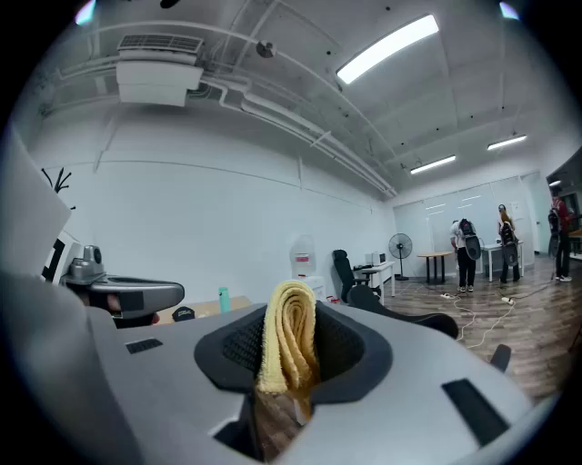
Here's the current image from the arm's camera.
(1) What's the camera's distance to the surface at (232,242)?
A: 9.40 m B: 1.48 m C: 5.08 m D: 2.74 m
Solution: B: 1.48 m
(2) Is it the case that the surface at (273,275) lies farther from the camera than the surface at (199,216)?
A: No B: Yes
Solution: B: Yes
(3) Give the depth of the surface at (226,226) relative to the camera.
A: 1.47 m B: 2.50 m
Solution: A: 1.47 m
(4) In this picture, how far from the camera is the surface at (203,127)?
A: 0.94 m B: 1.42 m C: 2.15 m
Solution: B: 1.42 m
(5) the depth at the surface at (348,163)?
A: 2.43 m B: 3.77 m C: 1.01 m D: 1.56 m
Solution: A: 2.43 m
